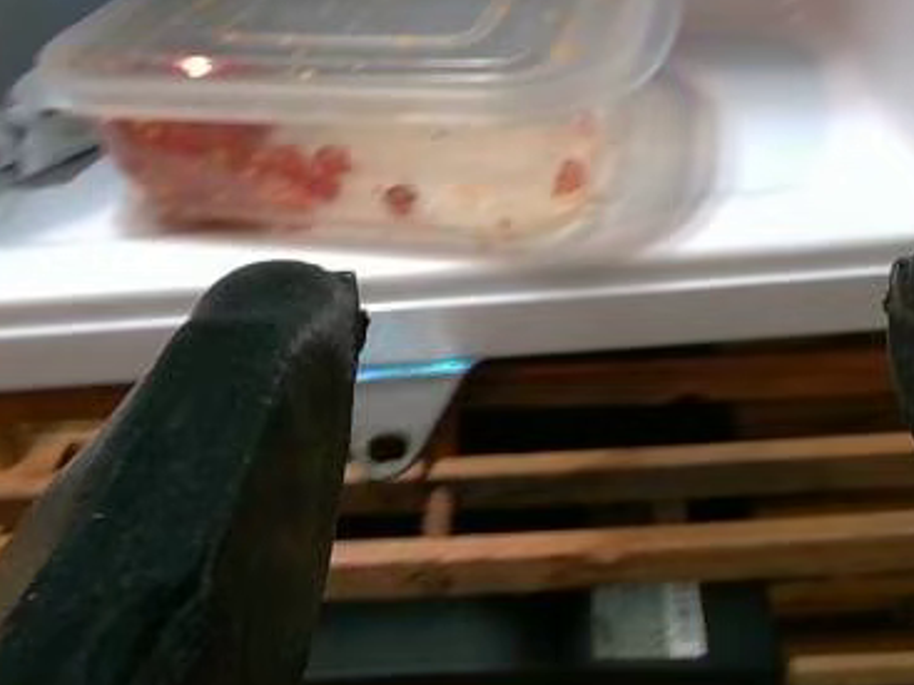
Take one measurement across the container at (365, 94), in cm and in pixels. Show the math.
Real size: about 17.9 cm
Opposite edges: (69, 104), (644, 85)
Apparent size = sqrt((644 - 69)^2 + (104 - 85)^2) = 575 px
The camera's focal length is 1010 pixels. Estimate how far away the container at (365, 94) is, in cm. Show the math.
Depth = focal length * real size / apparent size = 1010 * 17.9 / 575 = 31.4 cm
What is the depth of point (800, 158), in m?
0.325
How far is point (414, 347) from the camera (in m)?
0.301
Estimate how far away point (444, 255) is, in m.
0.300
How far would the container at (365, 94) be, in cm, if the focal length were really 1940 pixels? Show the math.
Depth = focal length * real size / apparent size = 1940 * 17.9 / 575 = 60.4 cm
